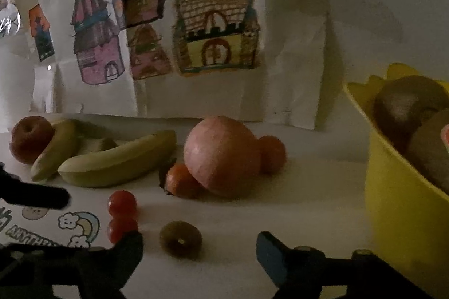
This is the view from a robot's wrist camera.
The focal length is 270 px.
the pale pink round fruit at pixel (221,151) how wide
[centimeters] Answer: 6.5 centimeters
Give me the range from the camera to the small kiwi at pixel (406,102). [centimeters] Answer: 11.8 centimeters
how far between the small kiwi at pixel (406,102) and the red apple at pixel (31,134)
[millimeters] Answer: 378 millimeters
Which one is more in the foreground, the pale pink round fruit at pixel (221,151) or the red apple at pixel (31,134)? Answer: the pale pink round fruit
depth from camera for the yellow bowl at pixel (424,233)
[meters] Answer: 0.087 meters
